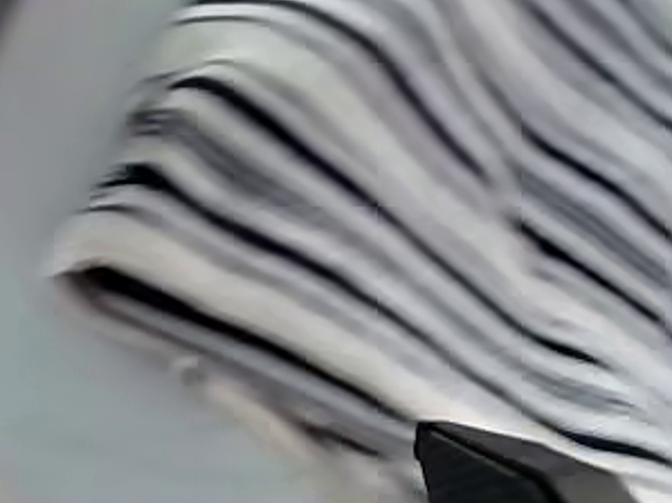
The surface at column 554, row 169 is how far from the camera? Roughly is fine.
15 centimeters
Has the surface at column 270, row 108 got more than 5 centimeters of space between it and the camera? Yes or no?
yes
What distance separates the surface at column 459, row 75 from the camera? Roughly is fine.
14 centimeters
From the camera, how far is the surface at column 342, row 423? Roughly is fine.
11 centimeters
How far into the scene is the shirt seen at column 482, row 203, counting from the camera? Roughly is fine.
14 centimeters
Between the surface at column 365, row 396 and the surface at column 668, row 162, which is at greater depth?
the surface at column 668, row 162
